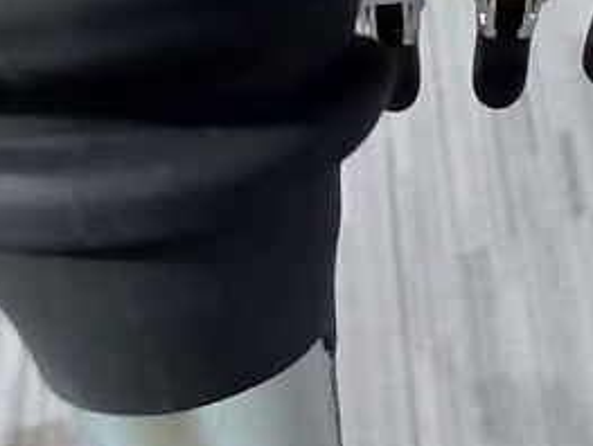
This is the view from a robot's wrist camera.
camera depth of the surface at (395, 25) ... 13 centimetres
depth of the surface at (246, 23) ... 5 centimetres
the surface at (537, 438) depth estimate ... 62 centimetres
camera depth of the surface at (172, 300) ... 6 centimetres
the surface at (537, 438) to the surface at (246, 23) dist ... 66 centimetres
the surface at (436, 255) distance from lens ... 77 centimetres
camera-to-surface at (352, 399) distance ... 79 centimetres
